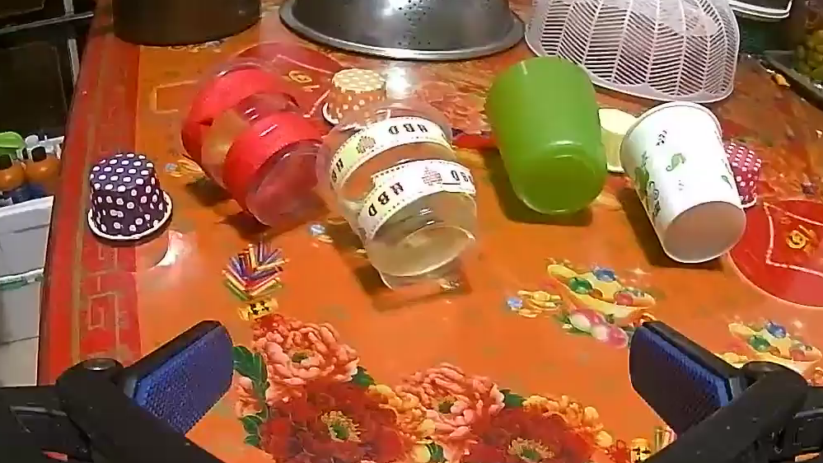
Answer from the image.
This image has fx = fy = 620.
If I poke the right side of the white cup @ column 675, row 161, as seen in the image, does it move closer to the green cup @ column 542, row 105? Yes.
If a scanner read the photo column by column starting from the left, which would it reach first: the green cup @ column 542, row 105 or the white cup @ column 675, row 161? The green cup.
